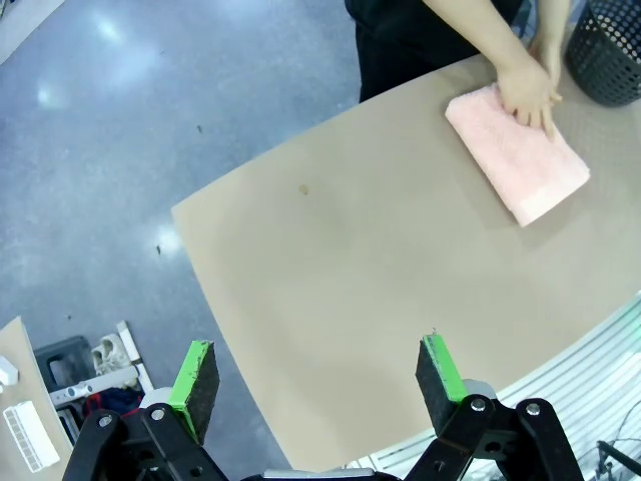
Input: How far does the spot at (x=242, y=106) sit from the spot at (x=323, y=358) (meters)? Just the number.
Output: 1.4
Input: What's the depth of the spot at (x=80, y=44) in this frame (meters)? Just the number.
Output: 1.9
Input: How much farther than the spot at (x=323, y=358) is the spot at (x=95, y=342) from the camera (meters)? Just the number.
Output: 1.0
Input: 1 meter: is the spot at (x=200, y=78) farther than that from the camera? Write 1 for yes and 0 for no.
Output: 1
